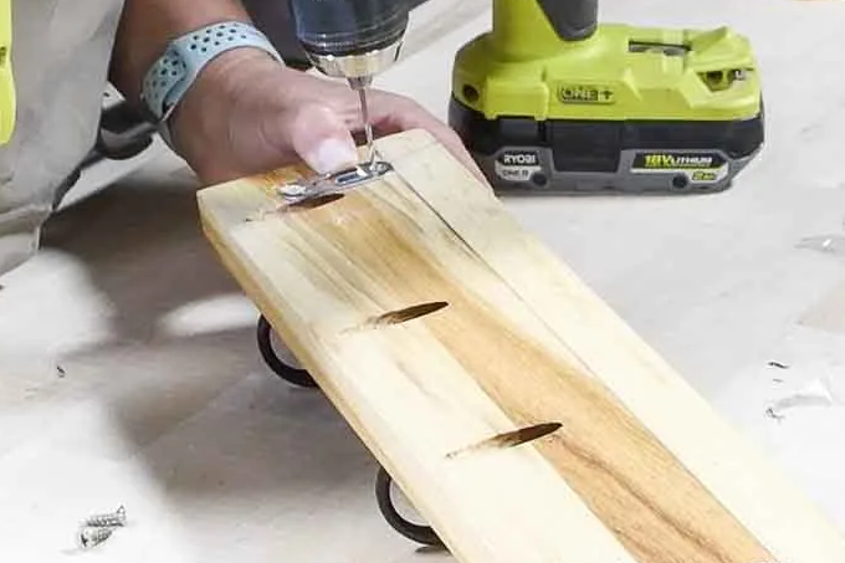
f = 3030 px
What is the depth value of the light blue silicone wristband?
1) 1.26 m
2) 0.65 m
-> 1
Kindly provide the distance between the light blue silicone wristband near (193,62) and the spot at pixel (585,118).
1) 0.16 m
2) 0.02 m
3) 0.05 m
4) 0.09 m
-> 1
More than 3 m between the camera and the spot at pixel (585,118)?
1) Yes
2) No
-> 2
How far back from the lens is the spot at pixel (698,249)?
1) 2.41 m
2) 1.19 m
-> 2
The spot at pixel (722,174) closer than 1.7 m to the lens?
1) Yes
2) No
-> 1
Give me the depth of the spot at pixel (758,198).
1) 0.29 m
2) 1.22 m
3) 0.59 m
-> 2
